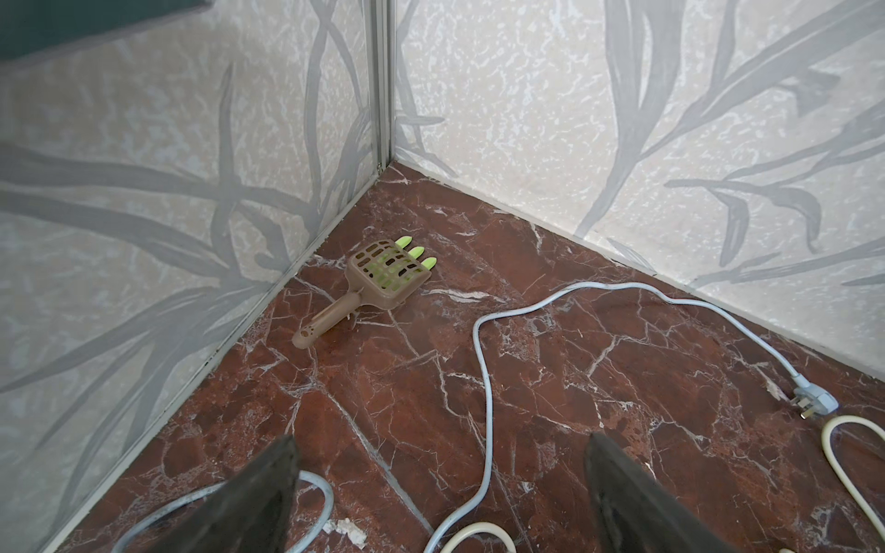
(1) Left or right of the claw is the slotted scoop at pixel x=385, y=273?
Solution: left
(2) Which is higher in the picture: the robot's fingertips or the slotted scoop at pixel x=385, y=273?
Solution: the slotted scoop at pixel x=385, y=273
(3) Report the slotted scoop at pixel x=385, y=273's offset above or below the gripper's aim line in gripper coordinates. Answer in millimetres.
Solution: down: 93
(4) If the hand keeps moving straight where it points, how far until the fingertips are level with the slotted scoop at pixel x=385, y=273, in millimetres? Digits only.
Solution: 300
